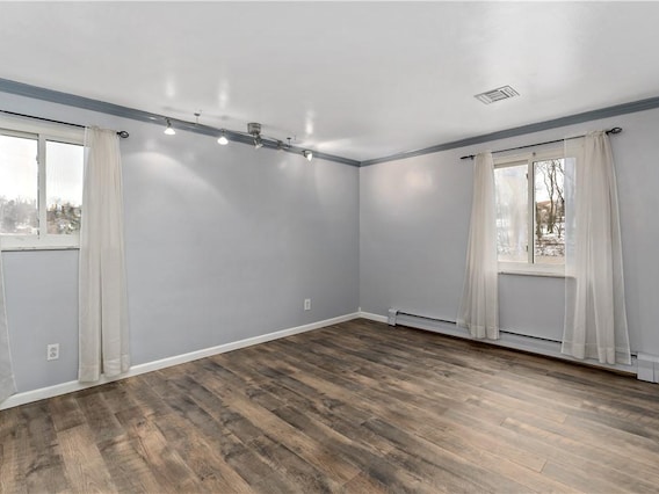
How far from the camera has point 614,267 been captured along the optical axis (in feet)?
11.1

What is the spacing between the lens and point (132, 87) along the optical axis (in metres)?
2.72

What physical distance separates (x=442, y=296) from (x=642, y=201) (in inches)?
87.6

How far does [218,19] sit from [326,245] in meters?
3.47

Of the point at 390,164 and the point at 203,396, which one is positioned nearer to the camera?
the point at 203,396

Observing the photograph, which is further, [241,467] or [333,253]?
[333,253]

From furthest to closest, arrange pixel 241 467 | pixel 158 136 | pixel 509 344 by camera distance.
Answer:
pixel 509 344
pixel 158 136
pixel 241 467

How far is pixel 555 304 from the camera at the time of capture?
380cm

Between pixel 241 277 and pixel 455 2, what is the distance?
3263mm

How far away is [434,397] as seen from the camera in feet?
9.39

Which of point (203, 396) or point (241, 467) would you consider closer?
point (241, 467)

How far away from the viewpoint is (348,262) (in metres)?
5.44

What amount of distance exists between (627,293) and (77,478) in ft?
14.9

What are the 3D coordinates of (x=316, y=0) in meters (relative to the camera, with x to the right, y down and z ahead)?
(-0.07, -1.28, 1.78)

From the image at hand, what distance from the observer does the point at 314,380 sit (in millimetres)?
3147

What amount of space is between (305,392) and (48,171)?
2851 millimetres

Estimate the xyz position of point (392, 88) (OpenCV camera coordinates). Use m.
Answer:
(0.52, -1.32, 2.87)

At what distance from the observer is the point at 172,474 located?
186 centimetres

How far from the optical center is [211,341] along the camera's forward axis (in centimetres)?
378

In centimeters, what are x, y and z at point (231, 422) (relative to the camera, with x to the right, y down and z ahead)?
(-70, 125, 241)

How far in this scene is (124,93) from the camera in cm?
282

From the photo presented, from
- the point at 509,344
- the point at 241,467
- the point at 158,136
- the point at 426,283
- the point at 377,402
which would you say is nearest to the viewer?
the point at 241,467

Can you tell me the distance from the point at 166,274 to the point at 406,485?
2.80 meters
